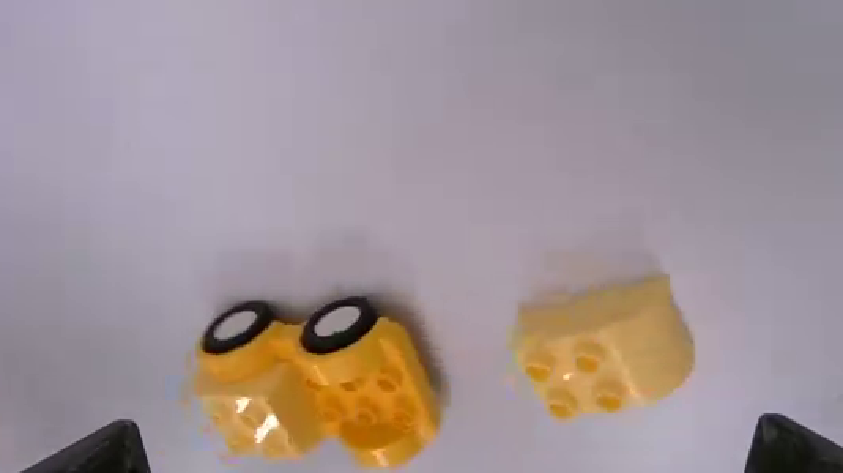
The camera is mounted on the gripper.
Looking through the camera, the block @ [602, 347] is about 177 millimeters away.
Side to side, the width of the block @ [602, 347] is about 52 millimeters.
